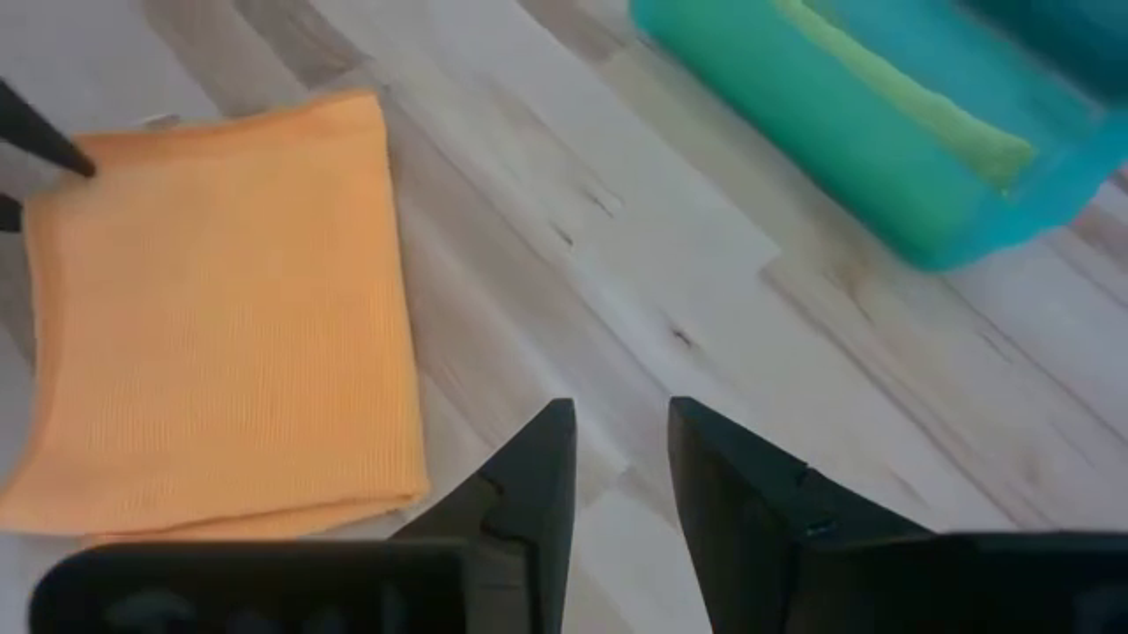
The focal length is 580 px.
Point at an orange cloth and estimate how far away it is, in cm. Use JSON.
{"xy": [230, 428], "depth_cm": 24.6}
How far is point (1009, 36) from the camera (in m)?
0.345
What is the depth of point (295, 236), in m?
0.280
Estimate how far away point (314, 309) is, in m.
0.268
